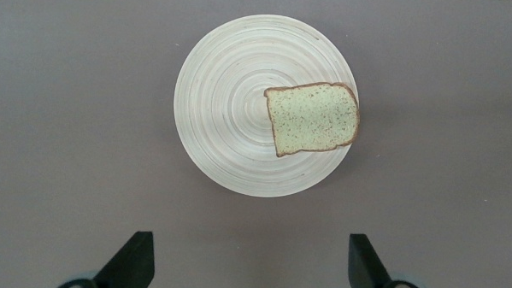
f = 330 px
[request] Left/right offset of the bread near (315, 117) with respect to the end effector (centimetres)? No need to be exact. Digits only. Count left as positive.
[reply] -8
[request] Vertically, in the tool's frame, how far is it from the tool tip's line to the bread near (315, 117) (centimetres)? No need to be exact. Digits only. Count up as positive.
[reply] 3
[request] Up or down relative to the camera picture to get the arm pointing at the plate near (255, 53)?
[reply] up
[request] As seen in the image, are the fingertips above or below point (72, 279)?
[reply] above
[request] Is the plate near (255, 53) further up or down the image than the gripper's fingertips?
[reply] up
